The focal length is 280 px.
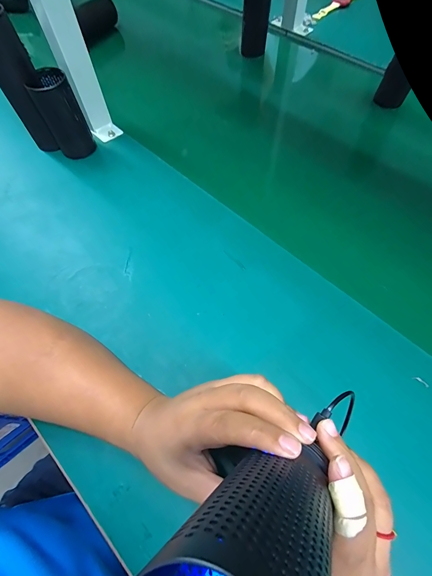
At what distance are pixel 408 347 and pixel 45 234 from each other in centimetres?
48.1

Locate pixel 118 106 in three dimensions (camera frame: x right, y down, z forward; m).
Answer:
(-0.246, -0.453, 0.748)

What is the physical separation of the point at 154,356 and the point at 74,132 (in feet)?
1.221

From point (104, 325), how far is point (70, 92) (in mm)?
325

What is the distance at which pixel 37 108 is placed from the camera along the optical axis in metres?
0.419

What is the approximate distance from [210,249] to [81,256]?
0.173 m

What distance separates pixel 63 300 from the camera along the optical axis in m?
0.350

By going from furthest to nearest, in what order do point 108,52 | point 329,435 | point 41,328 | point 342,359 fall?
point 108,52
point 342,359
point 41,328
point 329,435

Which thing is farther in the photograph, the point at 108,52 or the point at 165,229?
the point at 108,52

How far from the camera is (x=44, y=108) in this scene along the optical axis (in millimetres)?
416

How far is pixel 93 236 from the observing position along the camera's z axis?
1.318 ft

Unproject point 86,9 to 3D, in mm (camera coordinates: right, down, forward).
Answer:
(-286, -612, 671)

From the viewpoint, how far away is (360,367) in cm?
31.1

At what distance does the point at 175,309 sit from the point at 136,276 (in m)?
0.073

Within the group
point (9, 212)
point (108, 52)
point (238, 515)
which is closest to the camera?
point (238, 515)

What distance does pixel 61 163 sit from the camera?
1.589 ft

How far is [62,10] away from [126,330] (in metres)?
0.416

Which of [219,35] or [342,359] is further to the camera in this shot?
[219,35]

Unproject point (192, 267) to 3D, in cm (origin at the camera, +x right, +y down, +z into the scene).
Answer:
(-3.1, -2.5, 37.0)

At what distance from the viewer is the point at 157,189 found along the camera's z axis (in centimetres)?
43.2

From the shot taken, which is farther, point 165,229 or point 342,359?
point 165,229

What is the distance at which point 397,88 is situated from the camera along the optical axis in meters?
0.530

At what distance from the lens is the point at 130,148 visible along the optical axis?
0.487m
